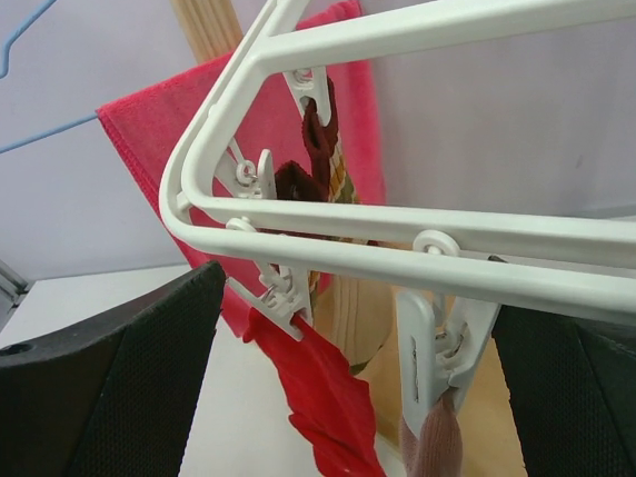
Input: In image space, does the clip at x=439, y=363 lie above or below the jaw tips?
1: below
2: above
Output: 1
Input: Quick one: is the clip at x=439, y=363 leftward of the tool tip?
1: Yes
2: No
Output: 2
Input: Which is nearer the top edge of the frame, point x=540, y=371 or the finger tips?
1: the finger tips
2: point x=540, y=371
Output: 1
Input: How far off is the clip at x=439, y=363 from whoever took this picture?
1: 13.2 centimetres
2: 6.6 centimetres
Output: 1
